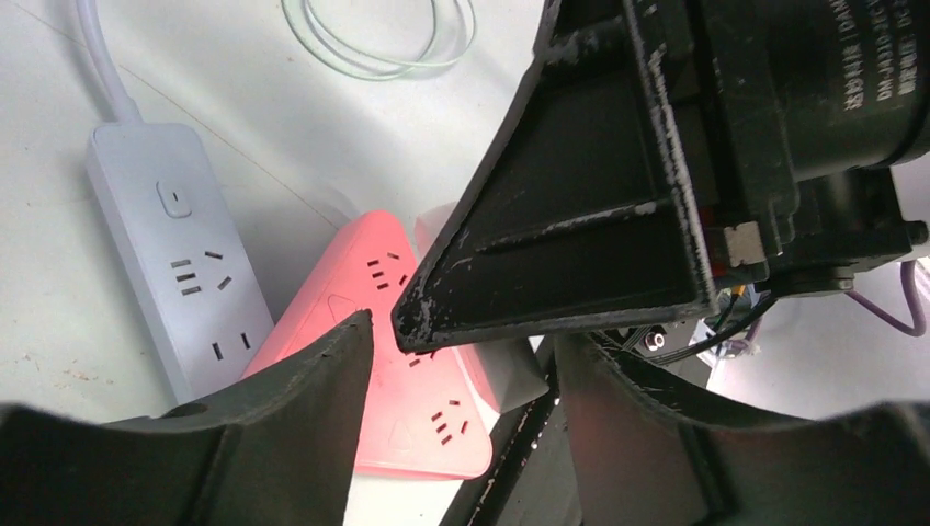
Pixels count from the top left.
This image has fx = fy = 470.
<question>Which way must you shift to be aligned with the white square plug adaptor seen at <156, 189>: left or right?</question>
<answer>left</answer>
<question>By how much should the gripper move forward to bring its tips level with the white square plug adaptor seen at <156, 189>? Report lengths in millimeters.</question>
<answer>76</answer>
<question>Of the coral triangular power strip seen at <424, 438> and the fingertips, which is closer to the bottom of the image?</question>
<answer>the coral triangular power strip seen at <424, 438></answer>
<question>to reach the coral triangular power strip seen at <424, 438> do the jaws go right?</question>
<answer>no</answer>
